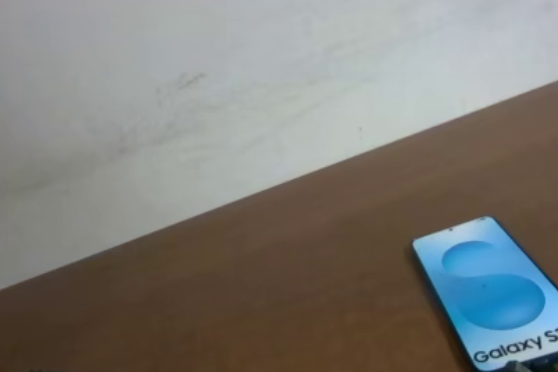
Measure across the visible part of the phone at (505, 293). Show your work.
Real size ~ 7.4 cm
Edge pixels: (450, 321), (544, 275)
Size in the image = sqrt((544 - 450)**2 + (321 - 275)**2) = 105 px
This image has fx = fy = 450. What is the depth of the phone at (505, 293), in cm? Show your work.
Distance from the camera = focal length * real size / size in the image = 450 * 7.4 / 105 = 31.7 cm
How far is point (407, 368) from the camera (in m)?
0.304
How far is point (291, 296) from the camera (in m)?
0.416
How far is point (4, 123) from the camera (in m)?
0.562
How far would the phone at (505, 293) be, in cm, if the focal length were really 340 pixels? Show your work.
Distance from the camera = focal length * real size / size in the image = 340 * 7.4 / 105 = 24.0 cm
